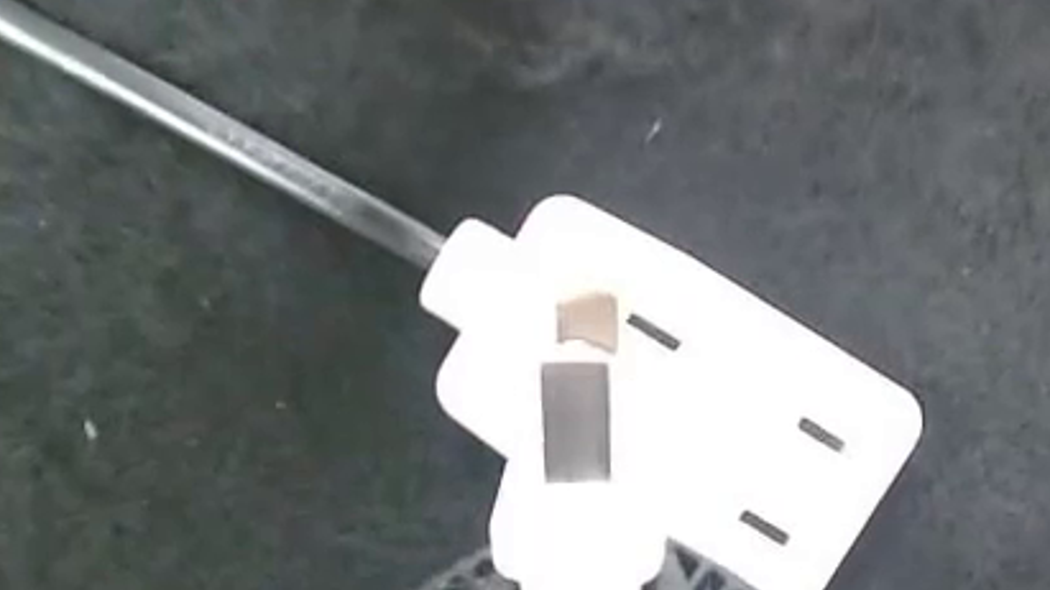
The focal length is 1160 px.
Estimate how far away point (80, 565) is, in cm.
14.5
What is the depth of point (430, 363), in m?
0.143
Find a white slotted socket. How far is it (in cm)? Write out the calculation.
Position in the image: (770, 448)
Edges: (436, 267), (872, 507)
Span in the image = √((872 - 436)² + (507 - 267)²) = 498 px
True span ≈ 5.6 cm
Depth = focal length × true span / span in the image = 1160 × 5.6 / 498 = 13.0 cm
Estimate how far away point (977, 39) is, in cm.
14.0
